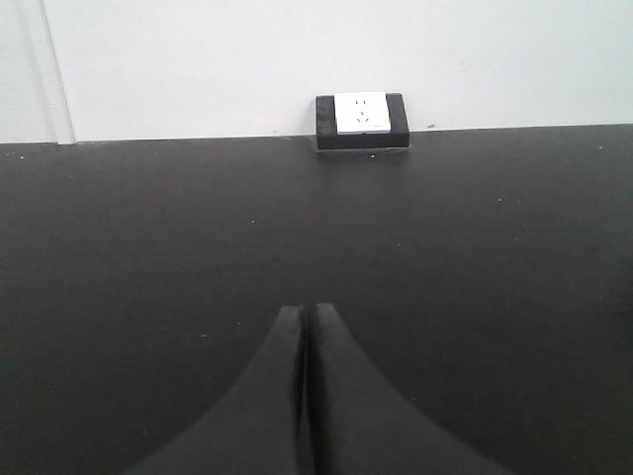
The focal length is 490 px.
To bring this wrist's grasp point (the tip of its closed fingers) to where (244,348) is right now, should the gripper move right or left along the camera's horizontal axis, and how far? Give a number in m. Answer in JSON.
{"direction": "left", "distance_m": 0.045}

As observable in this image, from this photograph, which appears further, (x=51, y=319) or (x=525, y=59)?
(x=525, y=59)

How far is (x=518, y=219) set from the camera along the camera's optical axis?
53.5 cm

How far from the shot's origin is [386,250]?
0.478m

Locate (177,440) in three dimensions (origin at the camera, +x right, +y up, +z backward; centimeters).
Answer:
(-1.7, -3.0, -6.5)

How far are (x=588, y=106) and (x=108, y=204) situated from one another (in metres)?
0.796

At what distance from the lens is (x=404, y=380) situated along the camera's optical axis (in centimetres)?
32.3

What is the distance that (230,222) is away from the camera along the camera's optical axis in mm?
544

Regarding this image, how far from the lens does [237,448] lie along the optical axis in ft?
0.202

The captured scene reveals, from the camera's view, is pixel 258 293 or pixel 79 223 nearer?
pixel 258 293

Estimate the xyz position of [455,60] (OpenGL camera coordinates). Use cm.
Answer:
(24.9, 25.6, -80.4)

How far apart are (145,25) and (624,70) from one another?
0.795 meters

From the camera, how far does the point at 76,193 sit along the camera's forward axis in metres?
0.628

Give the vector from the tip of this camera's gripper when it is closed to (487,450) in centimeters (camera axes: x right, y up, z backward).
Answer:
(10.2, -10.3, -15.3)

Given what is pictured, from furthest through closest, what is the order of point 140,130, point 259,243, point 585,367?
point 140,130, point 259,243, point 585,367

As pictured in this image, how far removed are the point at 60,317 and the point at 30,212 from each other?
24.2cm

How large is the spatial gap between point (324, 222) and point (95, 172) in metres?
0.365

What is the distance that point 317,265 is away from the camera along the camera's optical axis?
1.495 feet

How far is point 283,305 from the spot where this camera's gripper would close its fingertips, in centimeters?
28.5

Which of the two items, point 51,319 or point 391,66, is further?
point 391,66

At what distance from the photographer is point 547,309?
38.9cm

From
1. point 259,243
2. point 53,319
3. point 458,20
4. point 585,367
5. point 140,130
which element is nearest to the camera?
point 585,367

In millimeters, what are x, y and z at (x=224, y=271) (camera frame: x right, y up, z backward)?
(-76, -53, -450)

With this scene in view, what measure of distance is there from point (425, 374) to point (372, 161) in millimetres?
433

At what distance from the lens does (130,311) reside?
398 millimetres

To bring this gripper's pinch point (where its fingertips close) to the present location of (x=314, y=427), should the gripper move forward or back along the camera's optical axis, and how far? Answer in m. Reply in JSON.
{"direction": "back", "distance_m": 0.019}

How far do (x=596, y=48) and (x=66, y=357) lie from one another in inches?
34.55
